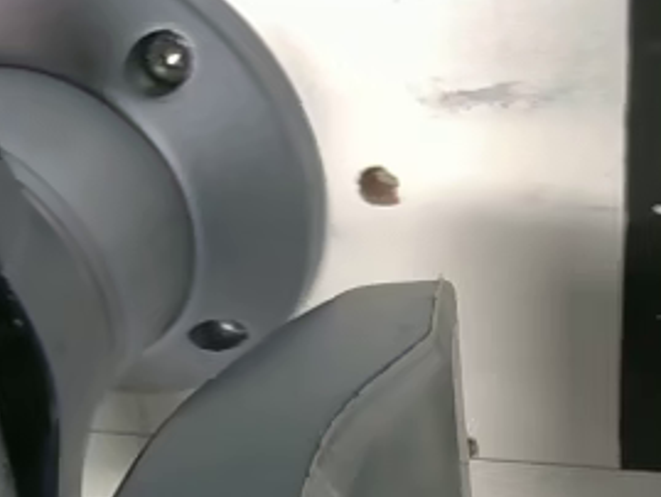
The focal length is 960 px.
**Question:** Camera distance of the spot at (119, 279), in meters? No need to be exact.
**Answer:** 0.18 meters

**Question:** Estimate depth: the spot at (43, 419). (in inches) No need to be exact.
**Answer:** 6 inches

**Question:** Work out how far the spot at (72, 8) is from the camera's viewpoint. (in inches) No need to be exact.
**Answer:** 8 inches

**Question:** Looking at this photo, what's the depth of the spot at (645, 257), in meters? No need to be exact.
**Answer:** 0.20 meters

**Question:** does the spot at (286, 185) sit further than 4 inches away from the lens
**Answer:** yes

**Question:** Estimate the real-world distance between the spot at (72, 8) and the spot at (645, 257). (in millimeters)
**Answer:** 124 millimeters

